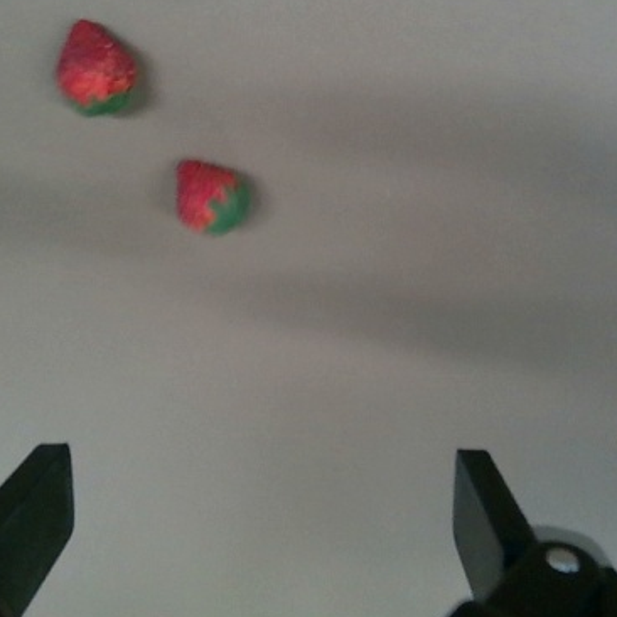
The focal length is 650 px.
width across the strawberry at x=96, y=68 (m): 0.033
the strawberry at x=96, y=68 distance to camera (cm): 26.4
